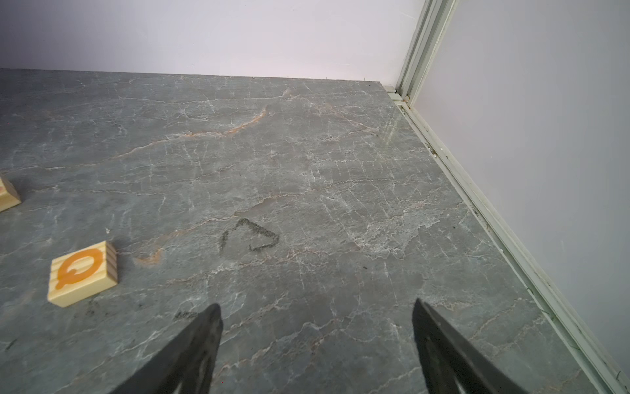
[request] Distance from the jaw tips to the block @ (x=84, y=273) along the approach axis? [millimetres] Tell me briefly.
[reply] Around 47 mm to go.
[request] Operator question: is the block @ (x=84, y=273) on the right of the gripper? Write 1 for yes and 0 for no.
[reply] 0
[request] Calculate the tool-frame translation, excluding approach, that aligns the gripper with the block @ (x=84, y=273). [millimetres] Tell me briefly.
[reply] Move 158 mm left and 24 mm down.
